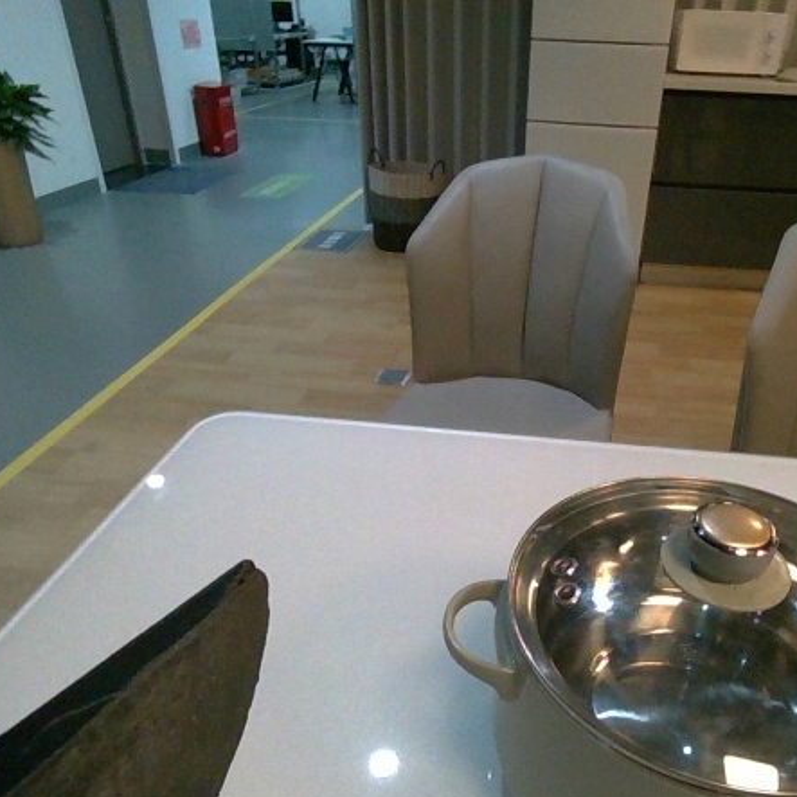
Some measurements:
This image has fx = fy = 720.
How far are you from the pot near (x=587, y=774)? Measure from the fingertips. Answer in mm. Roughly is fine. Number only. 274
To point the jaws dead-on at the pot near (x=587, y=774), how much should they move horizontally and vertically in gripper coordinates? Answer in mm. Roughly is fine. 34 to the right, then 235 down
